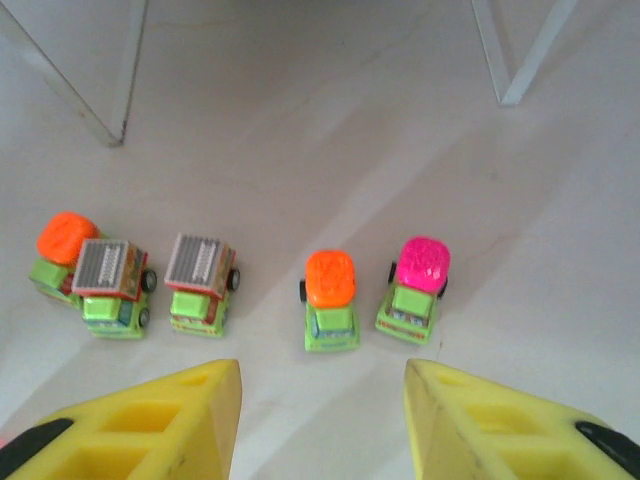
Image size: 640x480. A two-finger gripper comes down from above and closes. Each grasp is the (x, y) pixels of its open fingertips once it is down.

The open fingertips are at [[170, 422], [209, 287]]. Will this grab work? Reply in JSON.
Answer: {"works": false, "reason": "finger_hits_object"}

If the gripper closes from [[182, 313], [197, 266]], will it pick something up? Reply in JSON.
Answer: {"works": false, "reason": "too_narrow"}

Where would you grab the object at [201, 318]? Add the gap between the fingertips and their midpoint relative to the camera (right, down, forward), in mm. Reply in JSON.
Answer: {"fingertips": [[170, 299], [254, 278]], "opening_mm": 50, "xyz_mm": [-61, 28, 227]}

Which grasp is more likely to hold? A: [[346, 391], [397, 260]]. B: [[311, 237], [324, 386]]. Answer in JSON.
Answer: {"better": "B", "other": "slips"}

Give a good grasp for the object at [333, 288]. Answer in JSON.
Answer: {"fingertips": [[289, 306], [373, 306]]}

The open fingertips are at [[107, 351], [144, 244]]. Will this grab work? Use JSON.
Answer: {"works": true}

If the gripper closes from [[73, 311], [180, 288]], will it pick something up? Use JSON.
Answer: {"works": false, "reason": "blocked"}

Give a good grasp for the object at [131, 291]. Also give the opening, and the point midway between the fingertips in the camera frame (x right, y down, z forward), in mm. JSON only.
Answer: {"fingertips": [[80, 362], [165, 235]], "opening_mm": 84, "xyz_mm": [-113, 33, 229]}

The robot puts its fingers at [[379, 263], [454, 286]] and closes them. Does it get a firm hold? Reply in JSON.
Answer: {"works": true}

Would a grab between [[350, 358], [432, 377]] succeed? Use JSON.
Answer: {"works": false, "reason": "misses"}

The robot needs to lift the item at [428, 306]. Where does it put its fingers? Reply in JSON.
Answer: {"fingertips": [[370, 277], [452, 309]]}

